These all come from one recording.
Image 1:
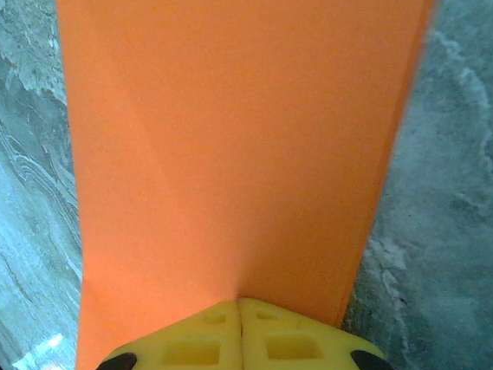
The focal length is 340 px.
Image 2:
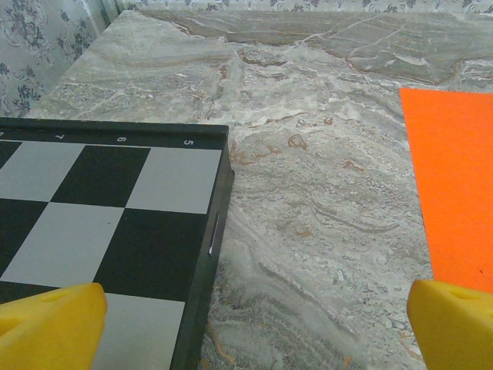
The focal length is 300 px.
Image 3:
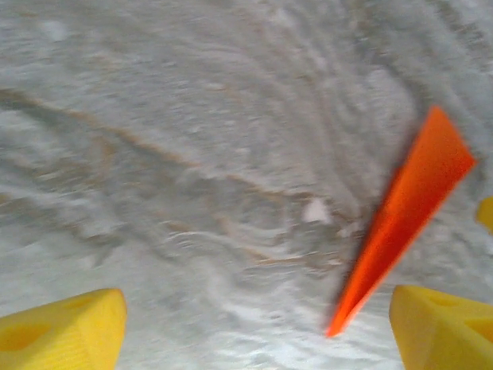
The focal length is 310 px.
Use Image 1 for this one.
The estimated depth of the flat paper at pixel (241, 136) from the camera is 7.4 cm.
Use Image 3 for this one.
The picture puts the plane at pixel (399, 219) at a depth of 23.7 cm.
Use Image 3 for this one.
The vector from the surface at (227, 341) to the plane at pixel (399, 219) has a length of 15.6 cm.
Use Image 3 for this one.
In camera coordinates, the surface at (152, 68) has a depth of 17.2 cm.
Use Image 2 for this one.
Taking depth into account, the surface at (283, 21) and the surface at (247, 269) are 29.5 cm apart.
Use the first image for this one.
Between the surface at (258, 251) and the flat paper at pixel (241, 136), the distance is 2.8 cm.
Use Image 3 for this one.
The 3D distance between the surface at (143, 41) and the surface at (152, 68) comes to 1.5 cm.
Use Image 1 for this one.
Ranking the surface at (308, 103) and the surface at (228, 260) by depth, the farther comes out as the surface at (228, 260).
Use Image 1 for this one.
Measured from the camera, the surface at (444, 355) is 6.4 cm away.
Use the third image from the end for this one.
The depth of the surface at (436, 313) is 6.3 cm.
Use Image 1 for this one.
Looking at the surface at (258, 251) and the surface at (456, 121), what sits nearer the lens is the surface at (456, 121).
